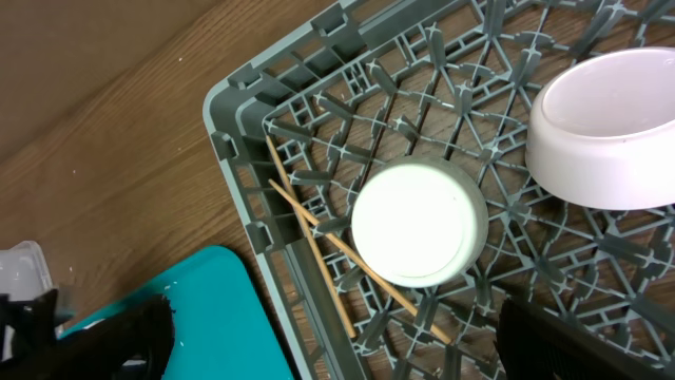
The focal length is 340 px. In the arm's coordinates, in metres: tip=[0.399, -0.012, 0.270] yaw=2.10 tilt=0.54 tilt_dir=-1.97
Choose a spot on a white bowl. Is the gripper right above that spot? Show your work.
White bowl: pixel (601, 133)
Where the gripper would land: (414, 234)
Error right in the picture ≈ 0.114 m
Error up in the picture ≈ 0.069 m
Picture right, in the arm's axes = (cos(yaw), sin(yaw)) = (cos(2.10), sin(2.10)) = (-0.505, 0.863)
Picture up, in the arm's axes = (-sin(yaw), cos(yaw)) = (-0.863, -0.505)
Move = error right × picture right + error up × picture up = 0.114 × (-0.505, 0.863) + 0.069 × (-0.863, -0.505) = (-0.117, 0.064) m
Target = tip + move = (0.399, -0.012) + (-0.117, 0.064) = (0.282, 0.052) m
Length of the move = √((-0.117)² + 0.064²) = 0.133 m
Lined up (within 0.02 m)? 0.133 ≥ 0.02, so no
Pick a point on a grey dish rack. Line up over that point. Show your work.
Grey dish rack: pixel (406, 77)
Where the gripper would land: (414, 234)
Error right in the picture ≈ -0.021 m
Error up in the picture ≈ 0.151 m
Picture right, in the arm's axes = (cos(yaw), sin(yaw)) = (cos(2.10), sin(2.10)) = (-0.505, 0.863)
Picture up, in the arm's axes = (-sin(yaw), cos(yaw)) = (-0.863, -0.505)
Move = error right × picture right + error up × picture up = -0.021 × (-0.505, 0.863) + 0.151 × (-0.863, -0.505) = (-0.120, -0.094) m
Target = tip + move = (0.399, -0.012) + (-0.120, -0.094) = (0.279, -0.106) m
Length of the move = √((-0.120)² + (-0.094)²) = 0.152 m
Already lined up (within 0.02 m)? 0.152 ≥ 0.02, so no
